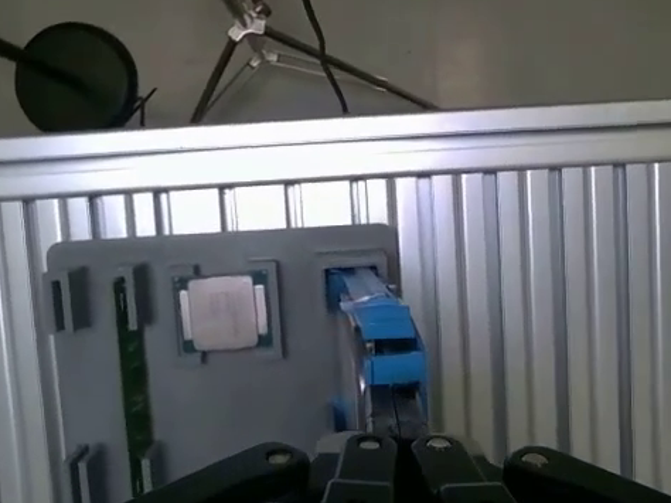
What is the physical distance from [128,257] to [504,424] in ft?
0.83

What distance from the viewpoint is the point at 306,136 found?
1.080 feet

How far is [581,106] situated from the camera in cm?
32.7

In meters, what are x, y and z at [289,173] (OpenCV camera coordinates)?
(-0.027, -0.047, 0.332)

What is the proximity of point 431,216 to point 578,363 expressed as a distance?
131mm

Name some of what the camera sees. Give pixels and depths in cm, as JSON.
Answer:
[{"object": "green memory stick", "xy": [130, 383], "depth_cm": 31.9}, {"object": "square silver chip", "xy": [225, 312], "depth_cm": 31.9}, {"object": "disk", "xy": [378, 345], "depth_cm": 17.5}, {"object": "ribbed metal table", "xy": [598, 309], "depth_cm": 34.2}]

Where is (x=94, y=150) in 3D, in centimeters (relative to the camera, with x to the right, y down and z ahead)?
(-14.4, -6.0, 33.0)

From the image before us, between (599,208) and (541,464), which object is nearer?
(541,464)

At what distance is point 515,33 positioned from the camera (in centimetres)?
112.2

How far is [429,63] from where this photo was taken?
1.13 m

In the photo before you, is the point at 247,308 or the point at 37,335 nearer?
the point at 247,308

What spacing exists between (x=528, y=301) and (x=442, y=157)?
0.10 m

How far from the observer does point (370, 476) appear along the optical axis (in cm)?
9.4

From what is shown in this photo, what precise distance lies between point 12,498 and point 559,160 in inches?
15.68

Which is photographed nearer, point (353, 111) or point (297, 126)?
point (297, 126)

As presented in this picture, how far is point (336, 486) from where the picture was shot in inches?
3.54

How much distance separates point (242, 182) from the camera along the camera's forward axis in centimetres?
33.3

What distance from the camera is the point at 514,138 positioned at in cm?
33.2
